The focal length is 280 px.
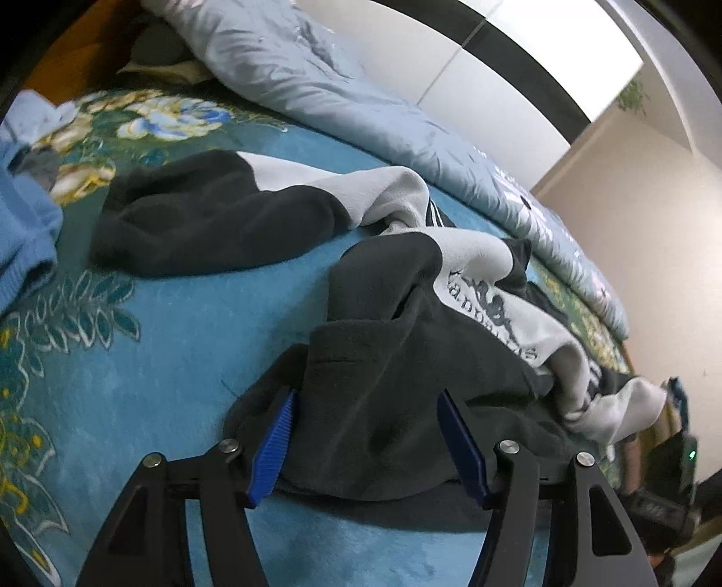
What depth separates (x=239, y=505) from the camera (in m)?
0.053

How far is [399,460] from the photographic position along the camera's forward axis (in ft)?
0.442

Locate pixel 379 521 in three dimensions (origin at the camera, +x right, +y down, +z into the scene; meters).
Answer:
(0.008, 0.114, 0.126)

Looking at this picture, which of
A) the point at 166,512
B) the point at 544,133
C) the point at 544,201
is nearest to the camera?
the point at 166,512

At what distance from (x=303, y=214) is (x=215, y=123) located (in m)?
0.272

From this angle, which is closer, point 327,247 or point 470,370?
point 470,370

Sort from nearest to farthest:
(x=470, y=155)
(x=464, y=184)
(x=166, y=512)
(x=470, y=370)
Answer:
1. (x=166, y=512)
2. (x=470, y=370)
3. (x=464, y=184)
4. (x=470, y=155)

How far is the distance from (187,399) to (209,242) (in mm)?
105

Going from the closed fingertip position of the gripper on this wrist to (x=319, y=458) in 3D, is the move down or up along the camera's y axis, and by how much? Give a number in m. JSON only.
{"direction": "down", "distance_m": 0.025}

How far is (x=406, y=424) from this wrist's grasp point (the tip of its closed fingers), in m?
0.035

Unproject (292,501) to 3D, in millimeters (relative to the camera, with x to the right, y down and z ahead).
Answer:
(-37, 91, 114)

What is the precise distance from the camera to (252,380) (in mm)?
142

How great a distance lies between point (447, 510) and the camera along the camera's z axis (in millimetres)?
142

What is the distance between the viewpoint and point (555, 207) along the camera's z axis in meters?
2.557

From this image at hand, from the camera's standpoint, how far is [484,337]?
182 mm

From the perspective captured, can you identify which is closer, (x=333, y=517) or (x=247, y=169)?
(x=333, y=517)

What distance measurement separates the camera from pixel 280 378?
144 millimetres

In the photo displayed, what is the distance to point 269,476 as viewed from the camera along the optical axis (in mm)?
71

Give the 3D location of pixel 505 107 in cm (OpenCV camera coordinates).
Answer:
(86.2, -130.4, 118.5)

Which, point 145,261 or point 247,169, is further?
point 247,169

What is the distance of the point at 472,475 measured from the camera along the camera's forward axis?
71 mm

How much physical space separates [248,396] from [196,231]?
118 millimetres

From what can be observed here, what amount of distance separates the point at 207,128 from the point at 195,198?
0.211 metres

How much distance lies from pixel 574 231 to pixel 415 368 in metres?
3.203

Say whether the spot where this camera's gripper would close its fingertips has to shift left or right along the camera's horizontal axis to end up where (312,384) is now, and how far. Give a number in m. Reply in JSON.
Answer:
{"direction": "left", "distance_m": 0.023}

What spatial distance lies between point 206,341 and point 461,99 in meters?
1.809

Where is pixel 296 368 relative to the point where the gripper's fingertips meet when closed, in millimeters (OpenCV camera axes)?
(-38, -7, 19)
